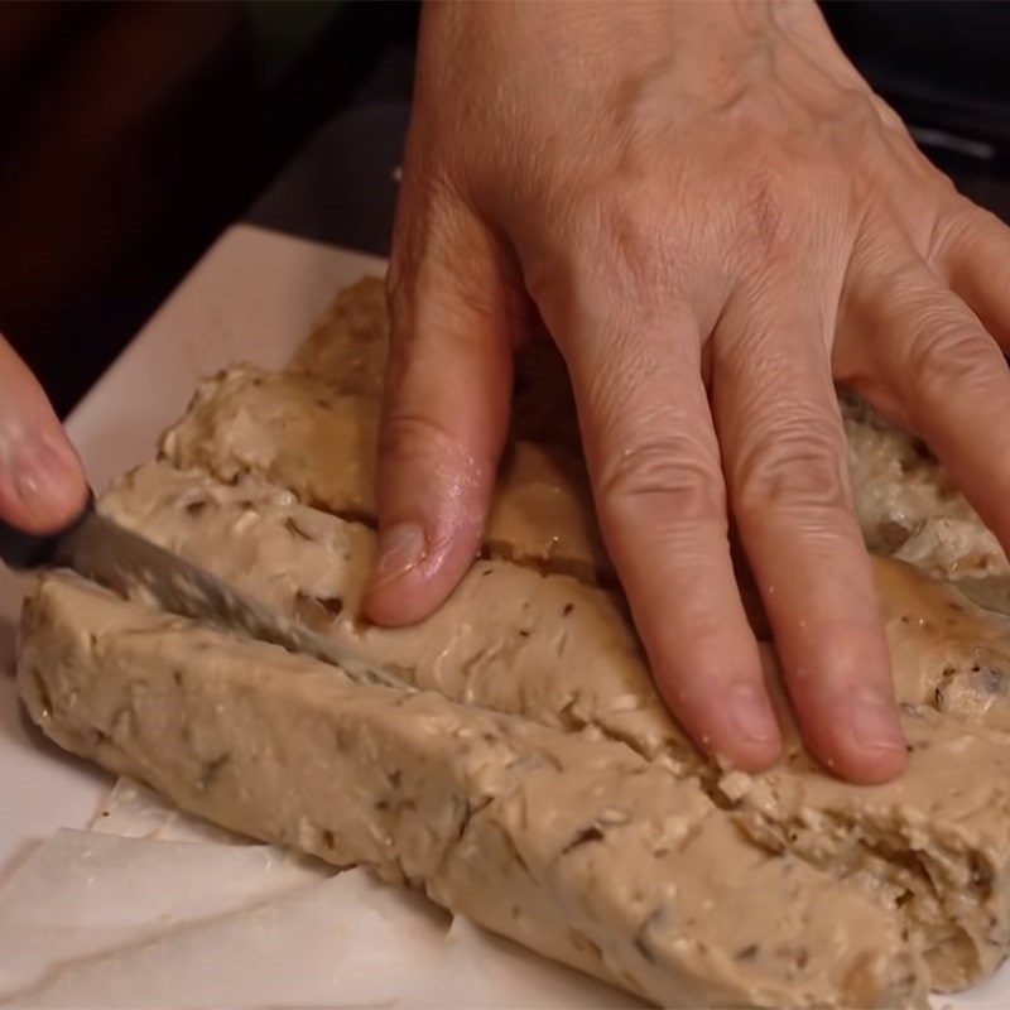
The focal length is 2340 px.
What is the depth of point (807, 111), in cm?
42.0
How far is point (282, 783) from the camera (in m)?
0.371
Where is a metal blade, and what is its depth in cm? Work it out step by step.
Position in the image: (197, 594)
Edges: (66, 535), (414, 689)
Size in pixels = sqrt((414 - 66)**2 + (689 - 535)**2) = 381 px
Real size ~ 6.3 cm
Depth = focal length * real size / size in pixels = 2340 * 6.3 / 381 = 38.7 cm
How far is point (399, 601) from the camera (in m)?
0.375
